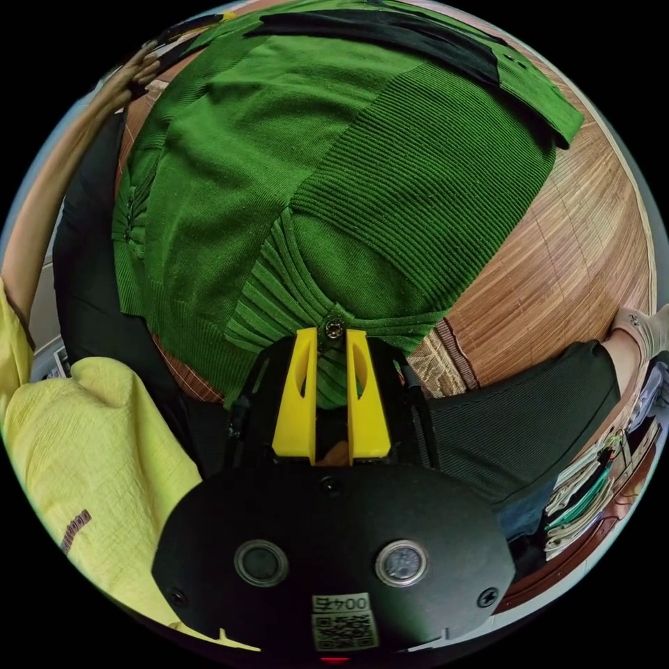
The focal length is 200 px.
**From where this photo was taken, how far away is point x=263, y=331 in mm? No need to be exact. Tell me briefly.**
181mm or so.

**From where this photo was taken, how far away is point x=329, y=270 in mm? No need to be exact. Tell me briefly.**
152mm or so.

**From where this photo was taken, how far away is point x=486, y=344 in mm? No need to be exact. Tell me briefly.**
166mm or so.

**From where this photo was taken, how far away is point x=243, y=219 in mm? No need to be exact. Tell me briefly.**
142mm or so.

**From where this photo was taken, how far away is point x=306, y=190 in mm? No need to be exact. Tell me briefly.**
129mm or so.

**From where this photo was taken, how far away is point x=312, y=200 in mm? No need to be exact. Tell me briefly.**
132mm or so.

